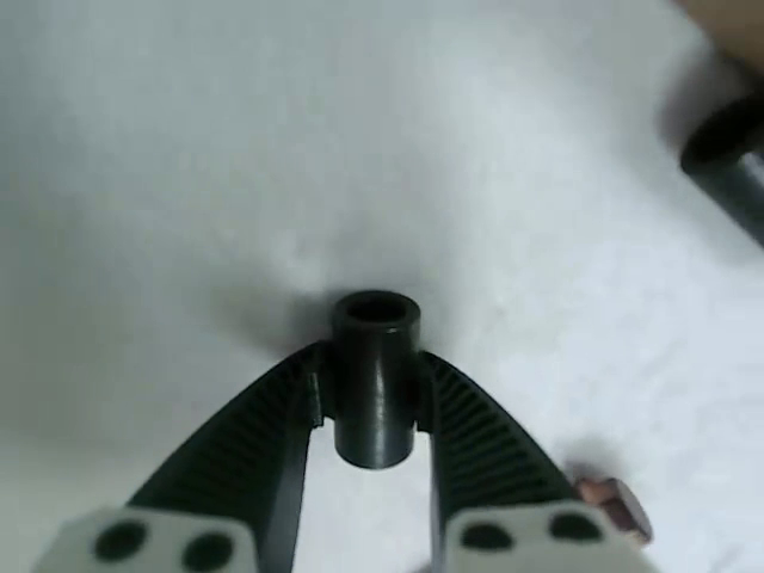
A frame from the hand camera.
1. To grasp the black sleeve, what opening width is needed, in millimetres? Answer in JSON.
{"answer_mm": 23}
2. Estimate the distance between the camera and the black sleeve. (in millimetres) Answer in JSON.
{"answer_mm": 125}
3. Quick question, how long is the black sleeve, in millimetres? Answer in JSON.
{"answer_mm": 46}
